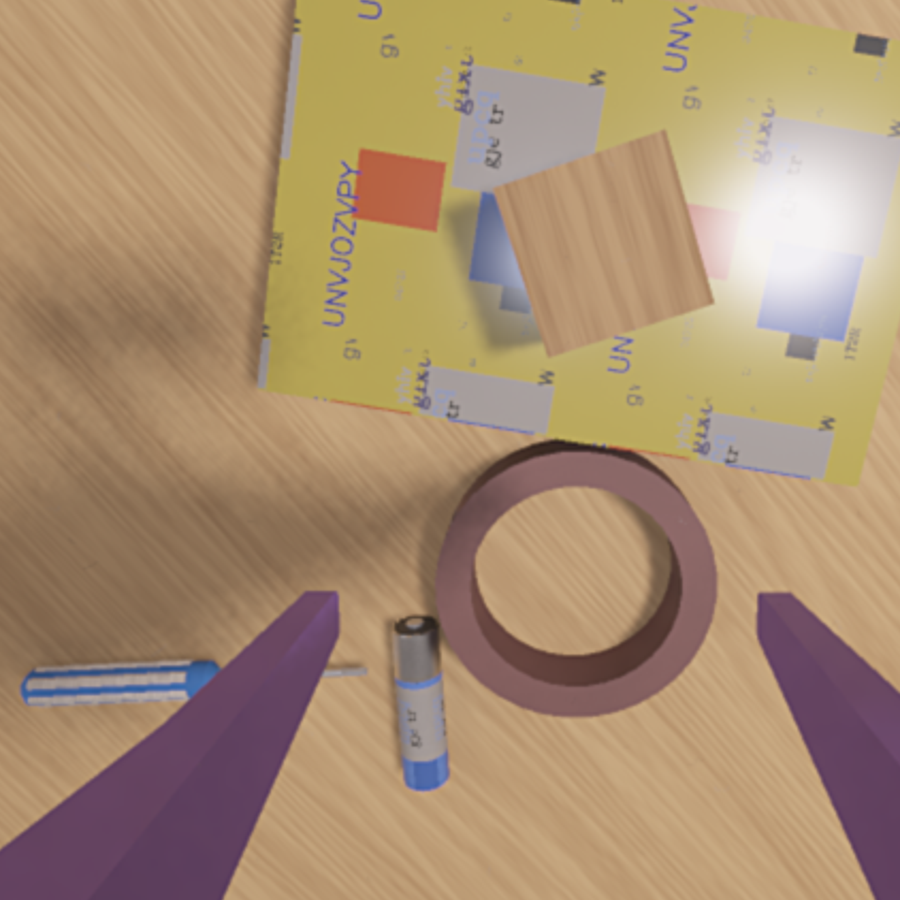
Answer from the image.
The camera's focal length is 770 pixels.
the block offset left or right of the fingertips	Right: 1.5 cm.
fingertips → the roll of tape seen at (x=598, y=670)	16.8 cm.
forward gap from the jaw tips along the tool axis to the book	12.3 cm.
